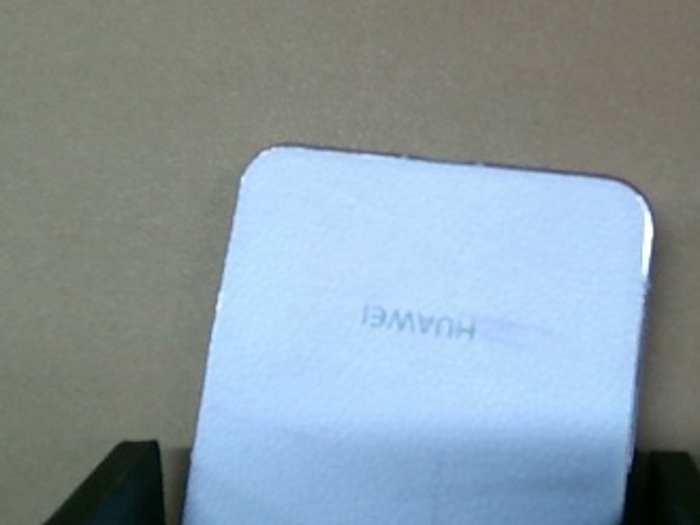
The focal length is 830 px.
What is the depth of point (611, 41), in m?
0.17
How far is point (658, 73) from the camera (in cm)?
16.7
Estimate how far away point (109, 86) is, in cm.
17.7
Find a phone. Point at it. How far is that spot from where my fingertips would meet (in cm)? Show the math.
Where the fingertips would meet: pixel (414, 468), depth ≈ 16.4 cm
Phone: pixel (421, 378), depth ≈ 14.2 cm
Ahead = object depth − fingertip depth = 14.2 − 16.4 = -2.2 cm
Right of the fingertips ≈ 0.3 cm
Down from the fingertips ≈ -2.4 cm
Straight-line distance = √(ahead² + right² + down²) = √((-2.2)² + 0.3² + (-2.4)²) = 3.3 cm
